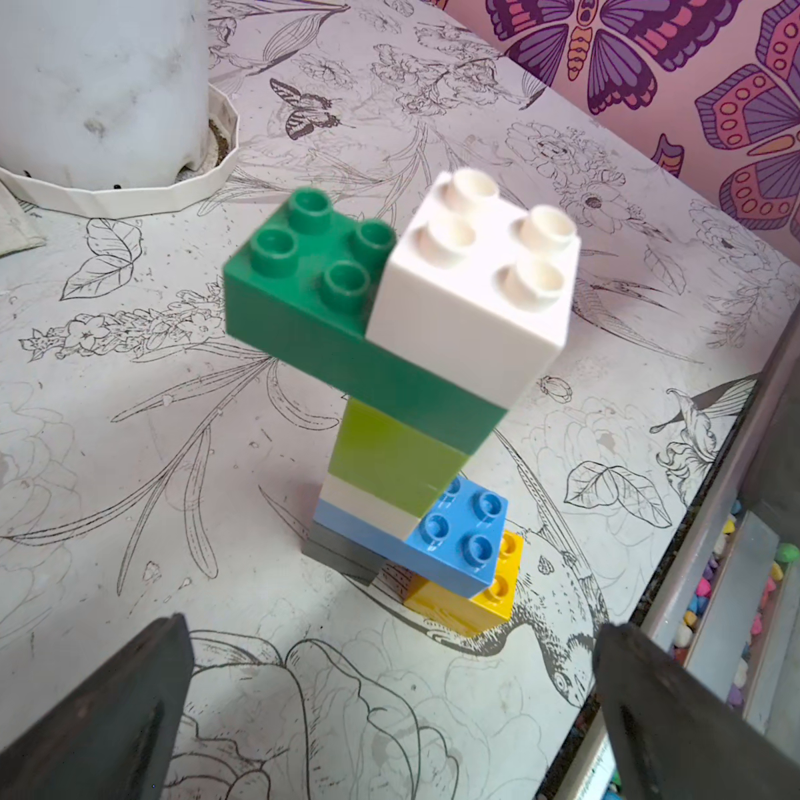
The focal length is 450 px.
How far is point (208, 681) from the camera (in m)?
0.162
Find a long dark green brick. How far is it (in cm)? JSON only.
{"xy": [305, 291], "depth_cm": 8.9}
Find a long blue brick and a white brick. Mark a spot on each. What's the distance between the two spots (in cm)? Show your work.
Long blue brick: pixel (456, 534), depth ≈ 15.5 cm
White brick: pixel (469, 297), depth ≈ 7.4 cm
Gap in the image plane ≈ 6.1 cm
Depth gap = 15.5 − 7.4 = 8.1 cm
Distance = √(gap in the image plane² + depth gap²) = √(6.1² + 8.1²) = 10.1 cm
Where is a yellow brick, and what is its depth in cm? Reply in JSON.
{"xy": [471, 608], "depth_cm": 16.9}
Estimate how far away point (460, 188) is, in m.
0.083
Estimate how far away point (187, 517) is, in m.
0.190
